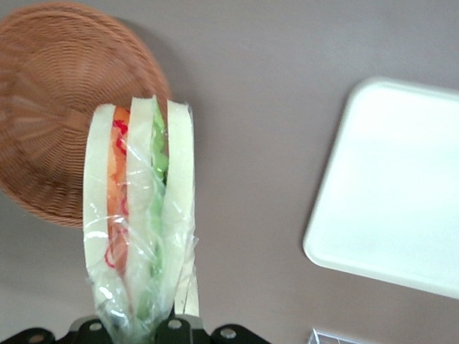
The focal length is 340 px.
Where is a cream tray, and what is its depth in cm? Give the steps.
Position in the image: (395, 199)
Edge pixels: (381, 280), (426, 88)
Size in pixels = √((426 - 381)² + (280 - 88)²) = 197 px
Actual size ≈ 27.0 cm
Distance = focal length × actual size / size in pixels = 340 × 27.0 / 197 = 46.6 cm
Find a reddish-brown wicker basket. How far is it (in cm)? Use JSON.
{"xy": [39, 103], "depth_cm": 47.6}
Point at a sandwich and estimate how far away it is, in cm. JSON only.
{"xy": [140, 216], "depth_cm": 14.4}
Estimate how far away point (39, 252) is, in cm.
56.8
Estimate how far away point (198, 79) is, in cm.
44.6
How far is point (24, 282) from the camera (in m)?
0.591
